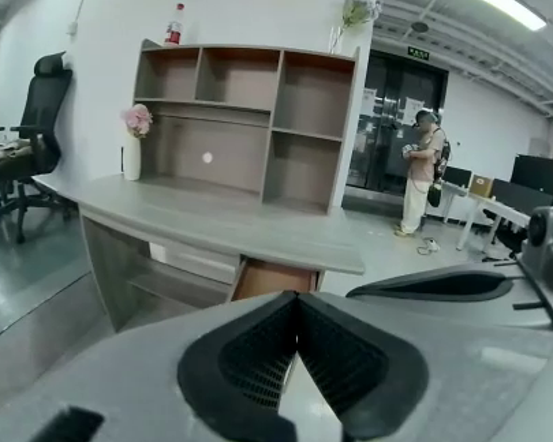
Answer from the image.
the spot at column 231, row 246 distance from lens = 472 mm
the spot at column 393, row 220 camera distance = 2823 mm
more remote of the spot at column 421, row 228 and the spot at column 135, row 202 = The spot at column 421, row 228
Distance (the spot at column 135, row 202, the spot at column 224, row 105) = 444 mm
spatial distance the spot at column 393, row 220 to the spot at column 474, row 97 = 2593 mm
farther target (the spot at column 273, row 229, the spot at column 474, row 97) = The spot at column 474, row 97
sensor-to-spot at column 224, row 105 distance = 662 mm
